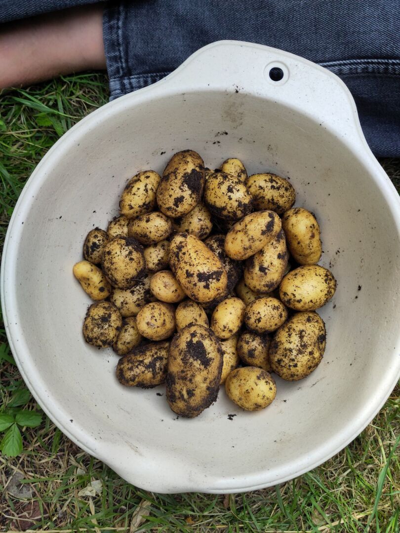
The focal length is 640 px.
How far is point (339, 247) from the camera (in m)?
0.557
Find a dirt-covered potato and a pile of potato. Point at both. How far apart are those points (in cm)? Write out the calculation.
Dirt-covered potato: pixel (193, 371), depth ≈ 49.3 cm
Pile of potato: pixel (208, 284), depth ≈ 50.7 cm
Gap in the image plane ≈ 6.8 cm
Depth gap = 50.7 - 49.3 = 1.4 cm
Distance = sqrt(gap in the image plane^2 + depth gap^2) = sqrt(6.8^2 + 1.4^2) = 6.9 cm
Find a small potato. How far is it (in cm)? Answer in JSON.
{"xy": [298, 346], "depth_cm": 51.5}
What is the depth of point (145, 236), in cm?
54.0
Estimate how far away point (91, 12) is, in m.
0.601
